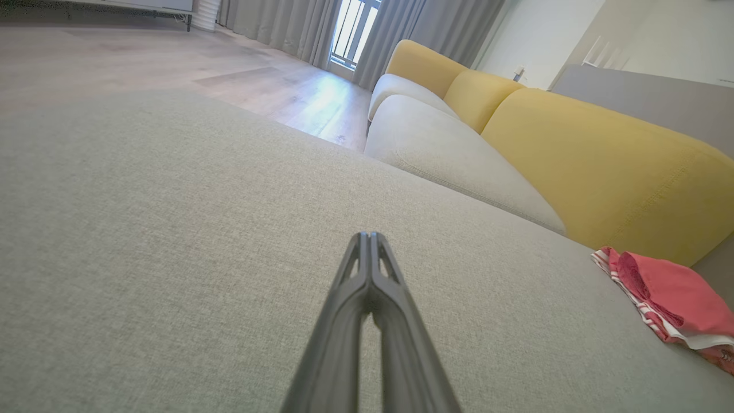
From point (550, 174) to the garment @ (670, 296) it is 67.8 cm.
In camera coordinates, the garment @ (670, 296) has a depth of 37.7 cm.
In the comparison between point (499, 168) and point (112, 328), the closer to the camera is point (112, 328).
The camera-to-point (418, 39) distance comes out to 321.2 cm.
